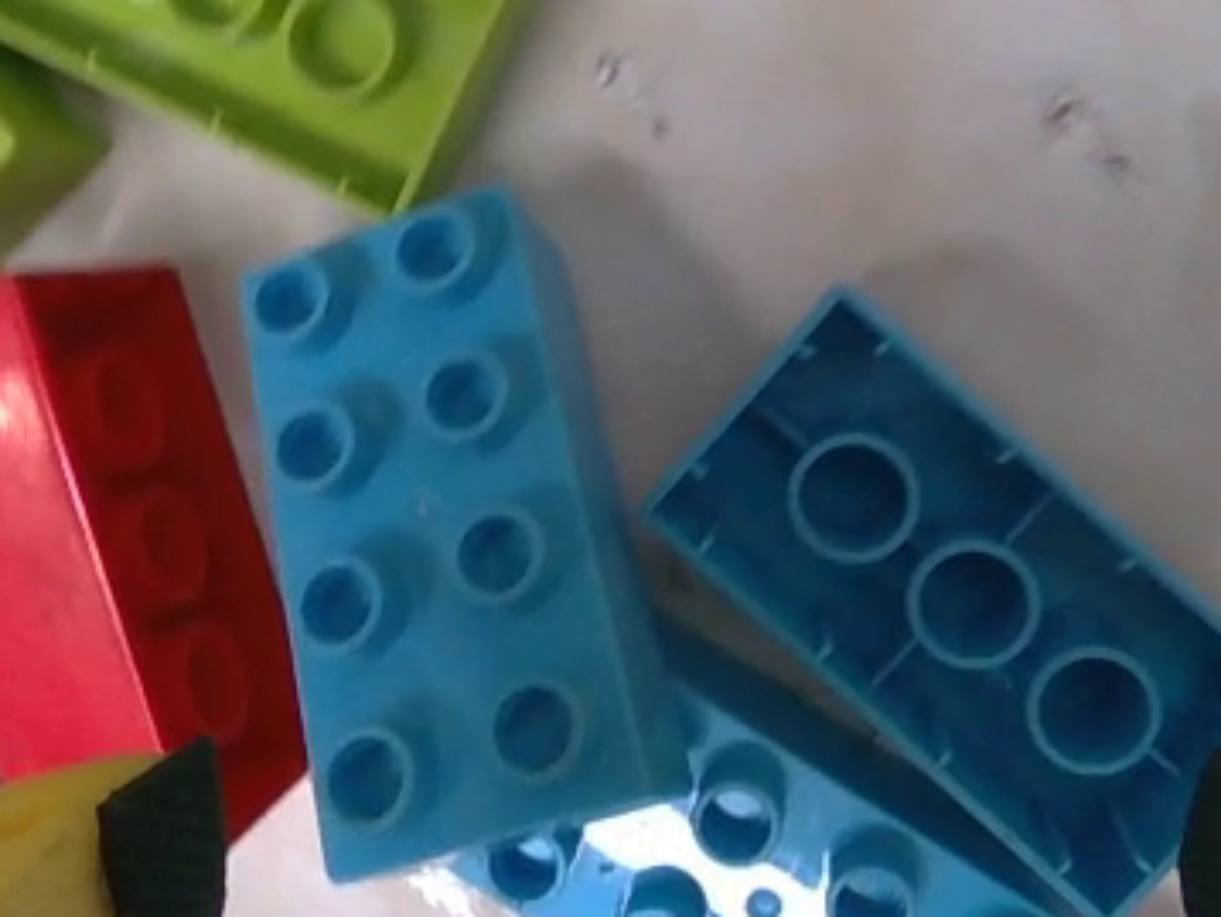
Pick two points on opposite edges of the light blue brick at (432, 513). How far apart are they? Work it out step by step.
Real size: about 6.2 cm
Endpoints: (360, 233), (516, 837)
Size in pixels = sqrt((516 - 360)^2 + (837 - 233)^2) = 624 px
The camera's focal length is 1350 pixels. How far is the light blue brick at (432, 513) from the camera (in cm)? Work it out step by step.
Depth = focal length * real size / size in pixels = 1350 * 6.2 / 624 = 13.4 cm
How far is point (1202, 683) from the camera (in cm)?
13.8
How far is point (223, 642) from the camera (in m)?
0.150
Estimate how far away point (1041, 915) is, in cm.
13.8
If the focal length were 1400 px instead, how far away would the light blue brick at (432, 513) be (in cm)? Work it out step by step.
Depth = focal length * real size / size in pixels = 1400 * 6.2 / 624 = 13.9 cm
